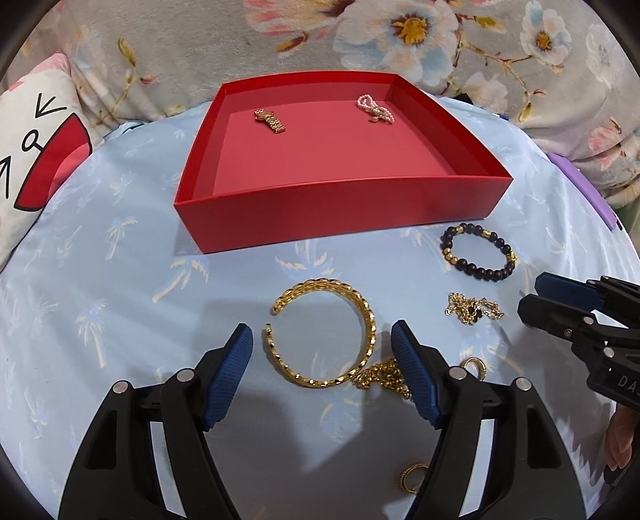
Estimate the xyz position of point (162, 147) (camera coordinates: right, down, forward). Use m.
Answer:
(-0.198, -0.141, 0.240)

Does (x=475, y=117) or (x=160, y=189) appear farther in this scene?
(x=475, y=117)

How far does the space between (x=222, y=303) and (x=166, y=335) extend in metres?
0.041

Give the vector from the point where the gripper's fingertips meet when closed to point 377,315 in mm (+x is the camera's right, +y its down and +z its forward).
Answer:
(32, -4, 2)

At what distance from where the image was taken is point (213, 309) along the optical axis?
5.14 inches

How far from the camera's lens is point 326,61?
1.030ft

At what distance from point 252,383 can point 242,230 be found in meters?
0.088

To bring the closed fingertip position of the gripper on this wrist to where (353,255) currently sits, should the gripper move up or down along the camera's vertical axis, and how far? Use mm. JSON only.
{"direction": "up", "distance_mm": 38}

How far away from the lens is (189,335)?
0.119 metres

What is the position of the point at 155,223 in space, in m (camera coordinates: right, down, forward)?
(-0.138, -0.030, 0.172)

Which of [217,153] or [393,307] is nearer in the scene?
[393,307]

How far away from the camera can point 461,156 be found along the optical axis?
0.199m

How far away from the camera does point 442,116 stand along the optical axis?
0.681 feet

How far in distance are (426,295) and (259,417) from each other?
0.116 meters

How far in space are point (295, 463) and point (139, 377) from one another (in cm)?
9.6

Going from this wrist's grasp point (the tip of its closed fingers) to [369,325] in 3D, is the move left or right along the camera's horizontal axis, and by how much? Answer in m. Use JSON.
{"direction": "right", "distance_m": 0.026}

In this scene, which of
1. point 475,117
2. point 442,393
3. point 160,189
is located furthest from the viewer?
point 475,117

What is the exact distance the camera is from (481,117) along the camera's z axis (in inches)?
11.66

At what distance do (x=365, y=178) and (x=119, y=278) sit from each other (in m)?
0.184

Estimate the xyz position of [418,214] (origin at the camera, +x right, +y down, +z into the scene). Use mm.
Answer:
(70, -32, 163)

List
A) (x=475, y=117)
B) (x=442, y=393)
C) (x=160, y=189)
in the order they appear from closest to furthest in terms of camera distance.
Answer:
(x=442, y=393)
(x=160, y=189)
(x=475, y=117)

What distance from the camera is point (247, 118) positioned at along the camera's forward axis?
264mm

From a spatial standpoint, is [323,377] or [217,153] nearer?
[323,377]

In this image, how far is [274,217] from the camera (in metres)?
0.141

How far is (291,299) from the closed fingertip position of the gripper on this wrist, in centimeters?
2.1

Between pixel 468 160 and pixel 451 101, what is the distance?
0.277 m

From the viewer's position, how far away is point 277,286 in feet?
0.466
